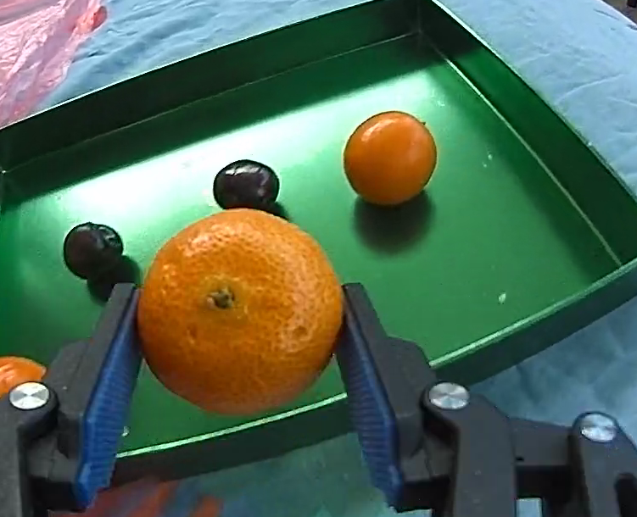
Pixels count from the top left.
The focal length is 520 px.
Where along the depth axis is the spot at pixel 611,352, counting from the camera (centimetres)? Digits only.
17.5
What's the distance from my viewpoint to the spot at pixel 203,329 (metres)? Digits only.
0.097
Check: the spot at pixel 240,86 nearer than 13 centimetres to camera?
no
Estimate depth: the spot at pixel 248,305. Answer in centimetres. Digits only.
9.8
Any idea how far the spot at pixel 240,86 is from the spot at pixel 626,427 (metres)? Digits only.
0.271
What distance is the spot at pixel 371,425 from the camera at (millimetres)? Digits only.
89
